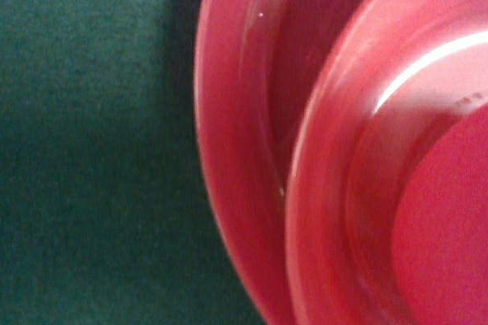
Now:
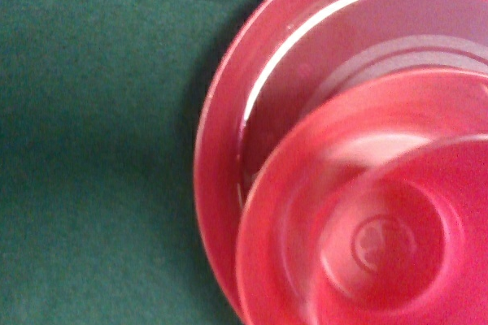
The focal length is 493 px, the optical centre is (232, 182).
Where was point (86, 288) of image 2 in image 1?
[34, 310]
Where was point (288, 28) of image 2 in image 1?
out of view
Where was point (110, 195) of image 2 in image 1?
[63, 161]
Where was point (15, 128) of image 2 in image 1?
out of view
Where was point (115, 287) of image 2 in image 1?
[79, 305]
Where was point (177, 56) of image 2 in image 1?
out of view
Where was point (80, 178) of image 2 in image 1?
[14, 136]
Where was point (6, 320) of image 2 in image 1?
out of view
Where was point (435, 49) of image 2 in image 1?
out of view
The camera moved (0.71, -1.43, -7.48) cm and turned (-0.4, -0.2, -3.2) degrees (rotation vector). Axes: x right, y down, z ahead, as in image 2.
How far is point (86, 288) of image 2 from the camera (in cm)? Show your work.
Match in image 1: (34, 310)
Lens distortion: small
Without the rotation = (34, 310) rotated by (0.4, 0.2, 3.2) degrees = (30, 295)
Disparity in x = 30 - 86 = -56 px
Pixels from centre = 30 - 232 = -202 px
Depth = (focal length * move right - pixels from centre * move ahead) / disparity = (493 * 0.71 - (-202) * (-7.48)) / (-56) = (350.03 - 1510.96) / (-56) = -1160.93 / (-56) = 20.7 cm
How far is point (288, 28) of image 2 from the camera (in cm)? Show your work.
Match in image 1: out of view, so can't triangulate
Depth by eye ~ 19.7 cm
